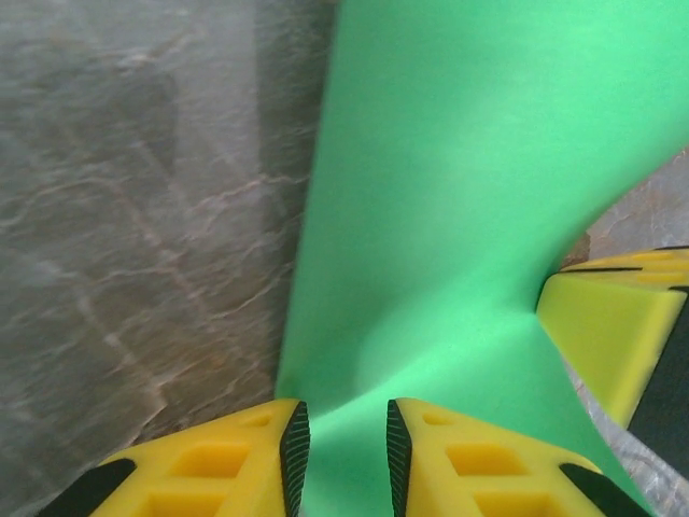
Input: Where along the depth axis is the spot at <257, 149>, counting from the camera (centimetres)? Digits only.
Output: 7.5
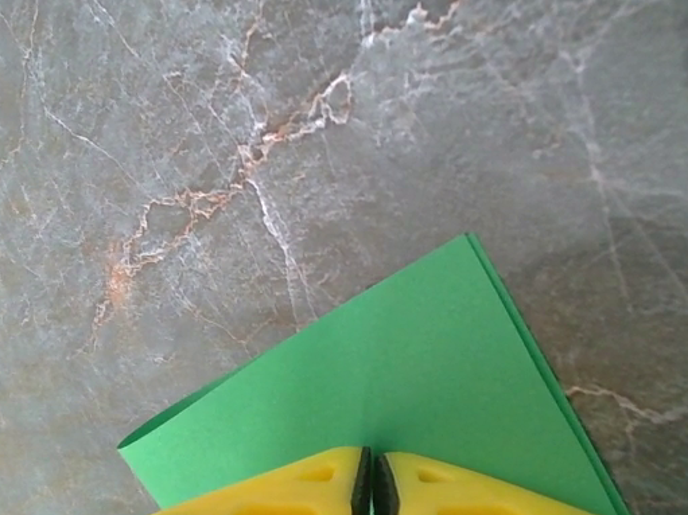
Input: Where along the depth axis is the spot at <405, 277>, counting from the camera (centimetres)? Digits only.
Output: 7.4
